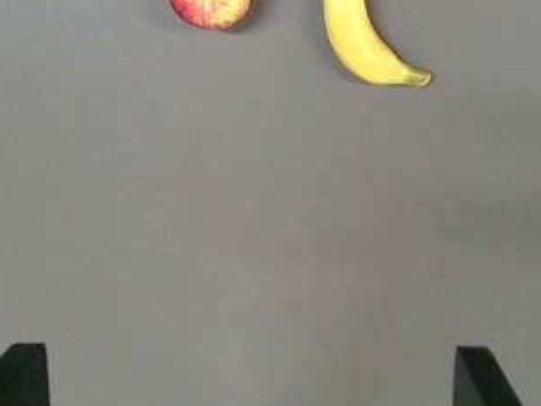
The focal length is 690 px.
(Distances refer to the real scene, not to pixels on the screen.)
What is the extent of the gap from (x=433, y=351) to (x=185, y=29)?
1.284ft

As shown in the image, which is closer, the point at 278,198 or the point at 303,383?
the point at 278,198

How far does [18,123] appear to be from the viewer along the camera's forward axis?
0.680 meters

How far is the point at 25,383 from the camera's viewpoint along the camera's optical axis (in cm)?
14.5

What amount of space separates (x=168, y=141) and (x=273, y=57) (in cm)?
13.0

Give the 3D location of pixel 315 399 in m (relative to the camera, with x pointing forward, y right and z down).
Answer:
(0.721, 0.047, 0.196)

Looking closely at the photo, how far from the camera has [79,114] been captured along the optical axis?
2.195 feet

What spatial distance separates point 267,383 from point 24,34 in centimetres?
42.0

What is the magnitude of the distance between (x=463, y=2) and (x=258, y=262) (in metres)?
0.312

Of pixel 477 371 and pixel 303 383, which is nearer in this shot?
pixel 477 371

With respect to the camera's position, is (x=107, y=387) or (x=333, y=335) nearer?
(x=333, y=335)

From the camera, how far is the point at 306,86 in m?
0.631

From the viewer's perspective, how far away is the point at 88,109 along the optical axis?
667mm

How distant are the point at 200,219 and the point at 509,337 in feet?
1.049

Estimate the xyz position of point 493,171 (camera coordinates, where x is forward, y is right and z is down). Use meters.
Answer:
(0.630, 0.206, -0.029)

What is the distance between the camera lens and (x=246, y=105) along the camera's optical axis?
0.644 m

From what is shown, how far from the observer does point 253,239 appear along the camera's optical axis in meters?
0.681

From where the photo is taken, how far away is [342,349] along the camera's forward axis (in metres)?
0.702

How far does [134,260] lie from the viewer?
0.705 m

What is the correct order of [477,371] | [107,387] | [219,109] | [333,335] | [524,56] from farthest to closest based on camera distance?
[107,387] > [333,335] > [219,109] > [524,56] > [477,371]

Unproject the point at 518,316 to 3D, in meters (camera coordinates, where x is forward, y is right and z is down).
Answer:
(0.666, 0.238, 0.107)

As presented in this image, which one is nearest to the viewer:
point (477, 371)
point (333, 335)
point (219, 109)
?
point (477, 371)

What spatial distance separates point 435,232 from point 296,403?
228 millimetres
